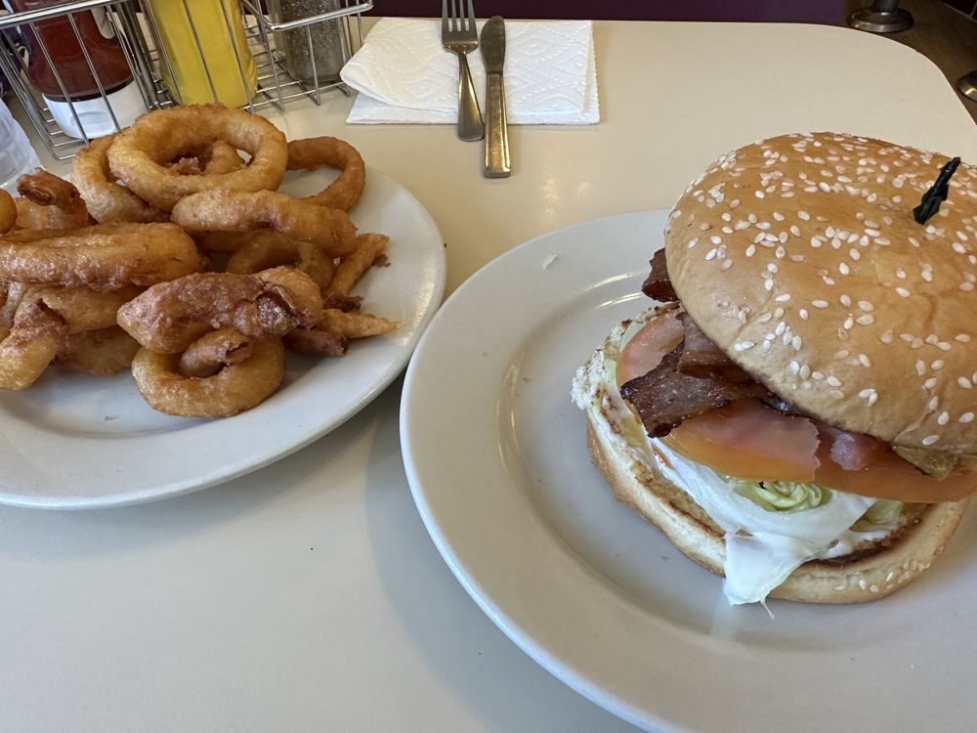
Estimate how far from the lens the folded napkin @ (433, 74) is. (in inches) About 23.0 inches.
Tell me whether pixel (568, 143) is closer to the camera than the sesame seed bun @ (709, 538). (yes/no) No.
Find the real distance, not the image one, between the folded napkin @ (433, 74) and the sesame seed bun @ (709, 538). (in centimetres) About 37.2 centimetres.
